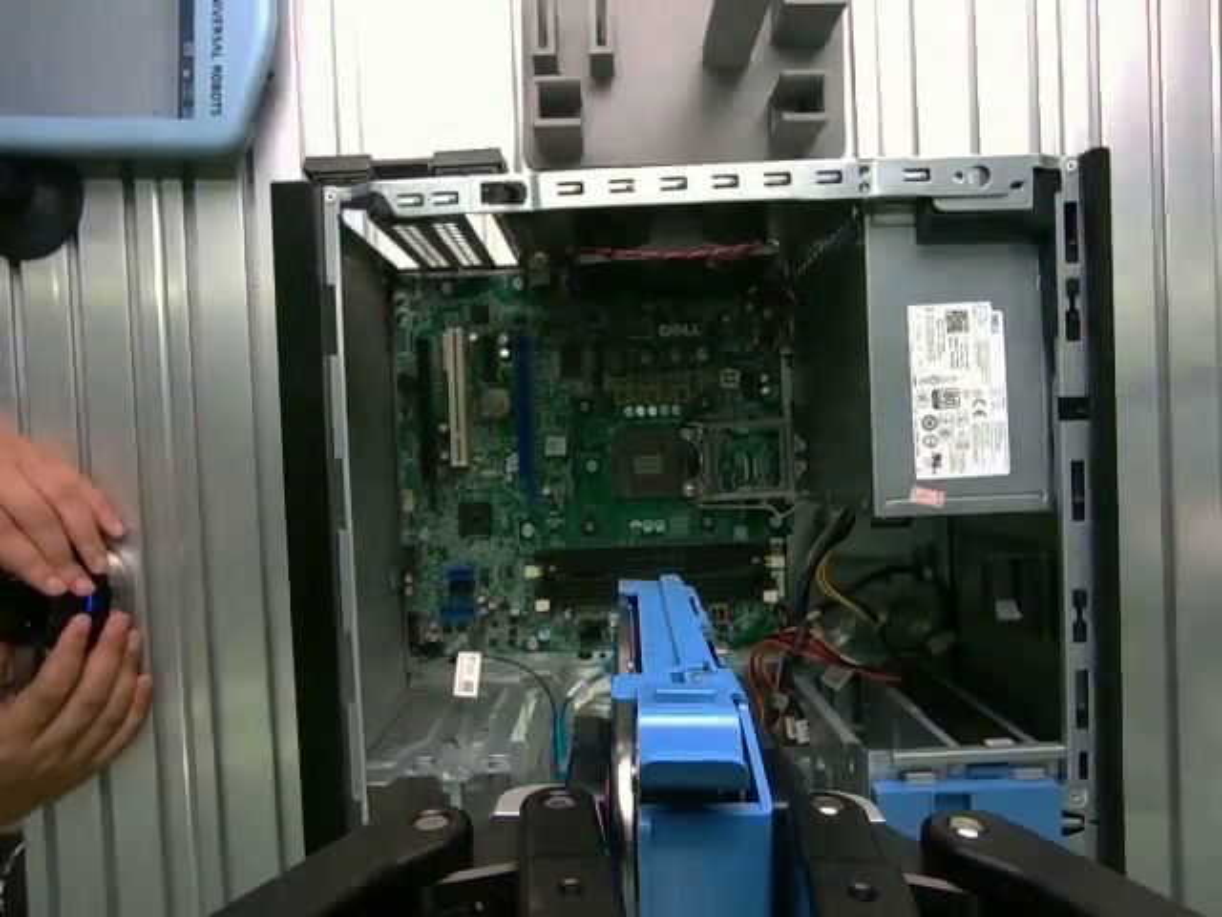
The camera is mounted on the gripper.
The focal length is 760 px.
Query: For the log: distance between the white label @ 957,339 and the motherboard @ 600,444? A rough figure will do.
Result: Straight-line distance, the white label @ 957,339 to the motherboard @ 600,444: 220 mm.
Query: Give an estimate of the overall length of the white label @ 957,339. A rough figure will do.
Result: Along its longest axis, the white label @ 957,339 measures 76 mm.
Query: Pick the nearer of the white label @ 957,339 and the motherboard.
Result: Out of the white label @ 957,339 and the motherboard, closest to the camera is the white label.
